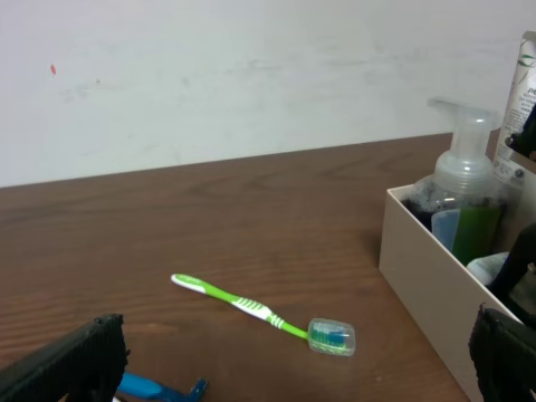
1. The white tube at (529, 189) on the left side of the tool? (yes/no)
No
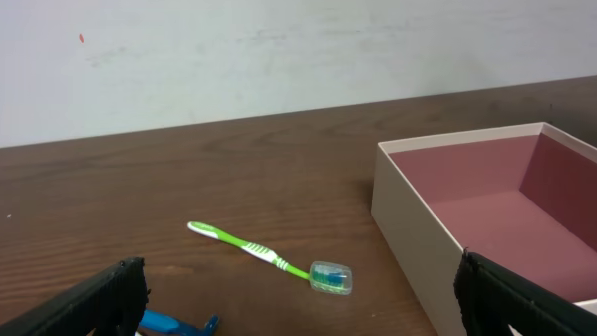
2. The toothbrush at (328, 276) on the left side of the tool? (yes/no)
No
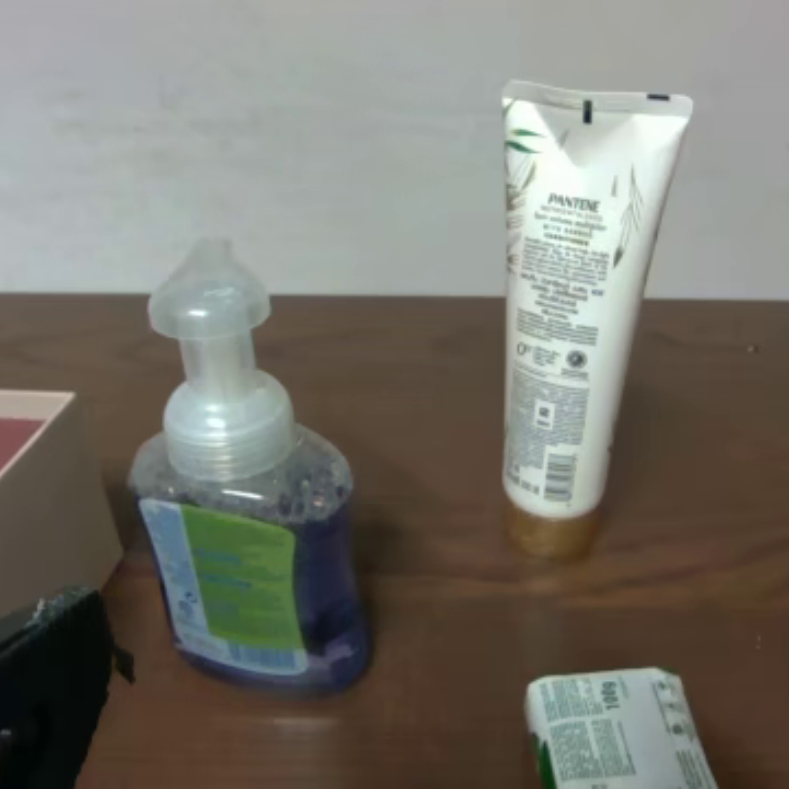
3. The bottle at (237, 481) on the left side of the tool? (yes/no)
Yes
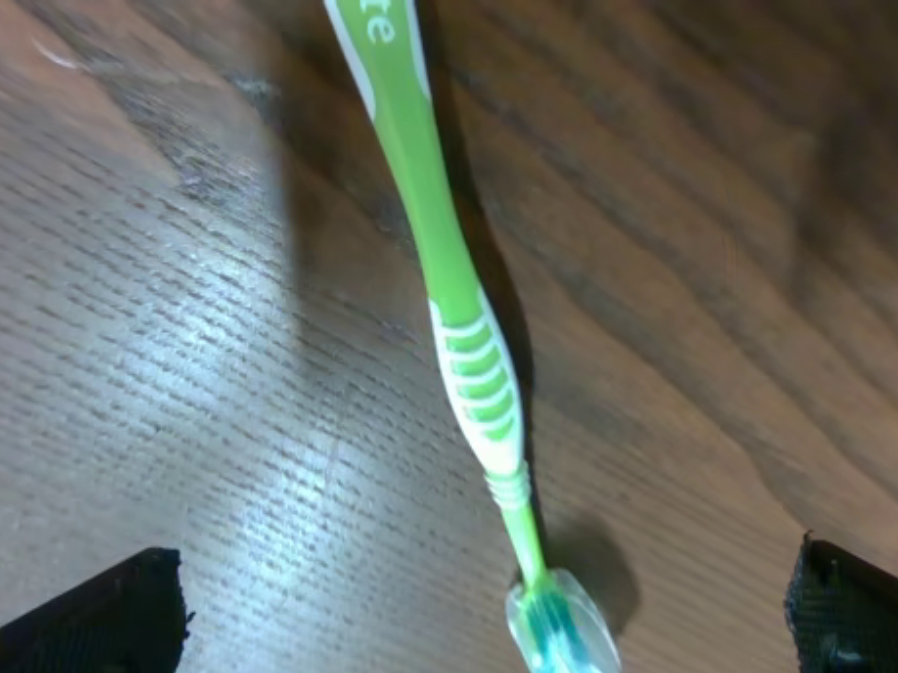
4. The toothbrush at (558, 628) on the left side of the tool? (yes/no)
No
